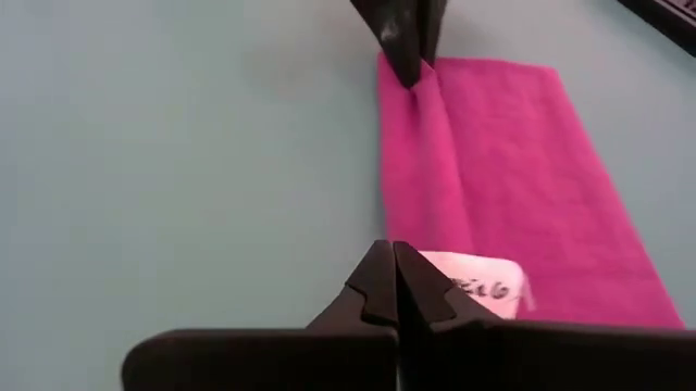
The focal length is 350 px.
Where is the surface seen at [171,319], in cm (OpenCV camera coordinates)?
(-8.1, 5.5, 15.8)

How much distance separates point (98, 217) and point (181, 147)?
5.9 cm

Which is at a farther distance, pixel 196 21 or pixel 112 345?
pixel 196 21

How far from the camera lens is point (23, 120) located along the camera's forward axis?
0.723ft

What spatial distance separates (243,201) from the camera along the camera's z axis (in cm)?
19.7

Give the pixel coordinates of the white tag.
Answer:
(479,285)

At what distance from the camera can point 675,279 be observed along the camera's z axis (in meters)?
0.183

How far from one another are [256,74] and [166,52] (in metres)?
0.074

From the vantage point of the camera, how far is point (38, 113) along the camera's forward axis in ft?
0.735

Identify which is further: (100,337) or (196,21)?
(196,21)

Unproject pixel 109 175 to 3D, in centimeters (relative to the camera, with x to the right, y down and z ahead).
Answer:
(-13.9, -1.2, 20.0)

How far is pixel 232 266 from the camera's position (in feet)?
0.572

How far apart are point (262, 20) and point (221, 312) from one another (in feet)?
0.812

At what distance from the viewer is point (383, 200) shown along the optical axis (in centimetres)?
20.8

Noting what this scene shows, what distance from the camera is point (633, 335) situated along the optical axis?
0.114 ft

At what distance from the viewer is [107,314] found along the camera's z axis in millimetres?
157

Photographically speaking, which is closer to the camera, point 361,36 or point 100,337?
point 100,337

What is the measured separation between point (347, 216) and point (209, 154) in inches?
3.64
